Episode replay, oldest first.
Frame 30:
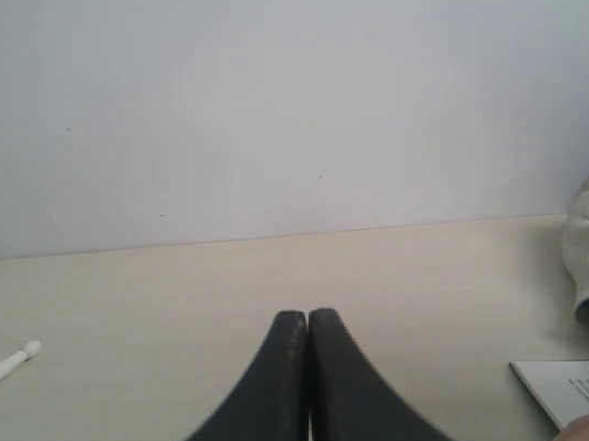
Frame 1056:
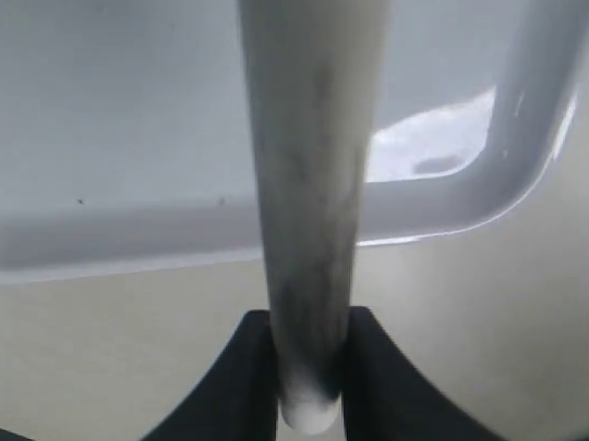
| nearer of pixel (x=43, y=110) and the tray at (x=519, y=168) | pixel (x=43, y=110) |
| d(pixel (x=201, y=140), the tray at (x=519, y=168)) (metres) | 0.10 |
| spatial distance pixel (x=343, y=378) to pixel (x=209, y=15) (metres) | 0.09 |
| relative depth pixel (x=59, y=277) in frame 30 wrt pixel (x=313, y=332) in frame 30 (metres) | 0.55 |
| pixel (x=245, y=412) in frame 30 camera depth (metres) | 0.08 |
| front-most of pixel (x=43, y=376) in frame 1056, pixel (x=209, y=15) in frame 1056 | pixel (x=209, y=15) in frame 1056 |
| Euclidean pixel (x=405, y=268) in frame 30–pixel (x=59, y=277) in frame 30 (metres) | 0.41 |
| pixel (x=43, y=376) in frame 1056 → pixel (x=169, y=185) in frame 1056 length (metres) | 0.12 |
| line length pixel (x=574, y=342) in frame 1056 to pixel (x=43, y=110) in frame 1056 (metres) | 0.25 |
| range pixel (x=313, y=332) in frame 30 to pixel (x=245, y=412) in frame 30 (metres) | 0.03 |
